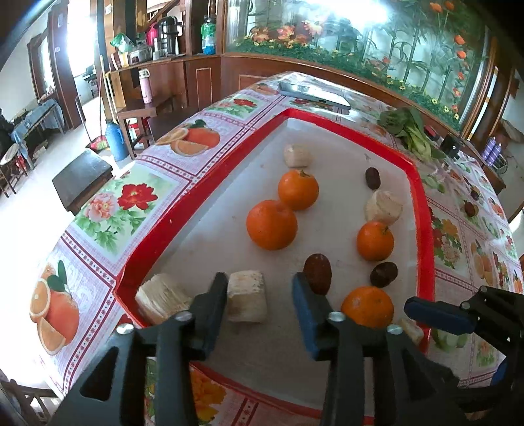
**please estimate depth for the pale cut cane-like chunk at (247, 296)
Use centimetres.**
10.2

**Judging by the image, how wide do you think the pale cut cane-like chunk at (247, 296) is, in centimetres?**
2.1

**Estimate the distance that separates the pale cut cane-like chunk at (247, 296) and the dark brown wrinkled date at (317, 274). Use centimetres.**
4.6

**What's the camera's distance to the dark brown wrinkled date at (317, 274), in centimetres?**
11.8

